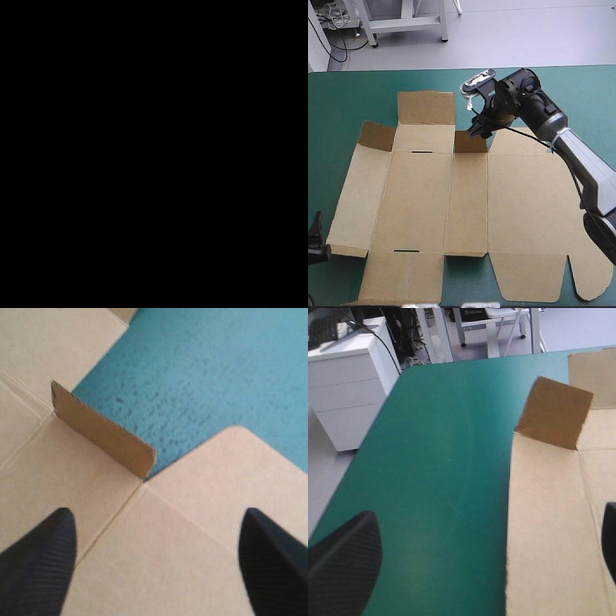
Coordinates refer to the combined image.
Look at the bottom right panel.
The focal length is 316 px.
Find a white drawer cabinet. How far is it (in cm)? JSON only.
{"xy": [341, 386], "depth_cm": 160.2}
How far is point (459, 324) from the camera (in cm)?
288.6
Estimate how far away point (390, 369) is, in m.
1.769
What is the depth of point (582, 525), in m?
0.372
